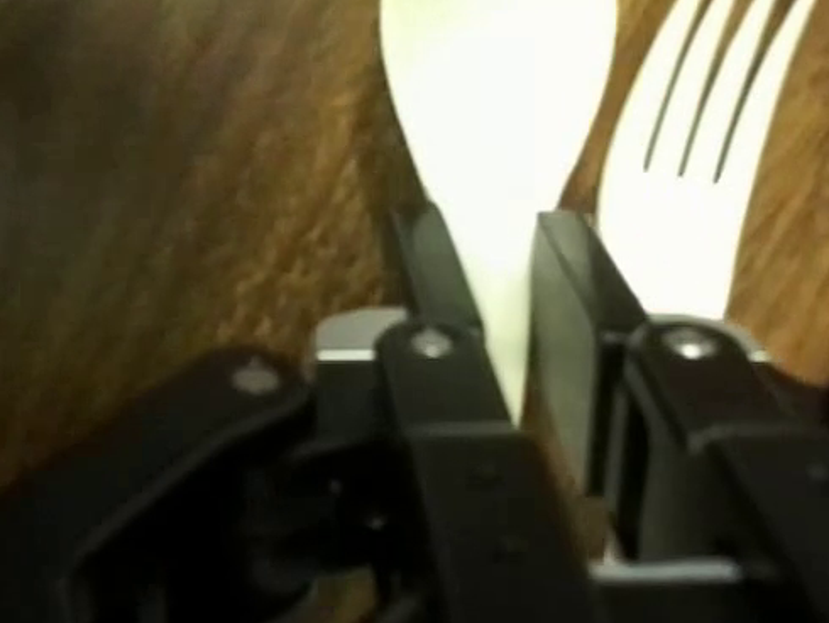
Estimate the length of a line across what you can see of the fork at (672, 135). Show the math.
Real size ≈ 2.5 cm
Endpoints: (620, 120), (760, 160)
Size in the image = √((760 - 620)² + (160 - 120)²) = 146 px
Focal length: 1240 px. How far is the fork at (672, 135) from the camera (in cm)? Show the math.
Distance from the camera = focal length · real size / size in the image = 1240 · 2.5 / 146 = 21.2 cm
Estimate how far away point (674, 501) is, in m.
0.11
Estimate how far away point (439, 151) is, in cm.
18.4
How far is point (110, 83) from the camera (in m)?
0.19
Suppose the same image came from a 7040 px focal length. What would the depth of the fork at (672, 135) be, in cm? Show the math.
Distance from the camera = focal length · real size / size in the image = 7040 · 2.5 / 146 = 120.5 cm
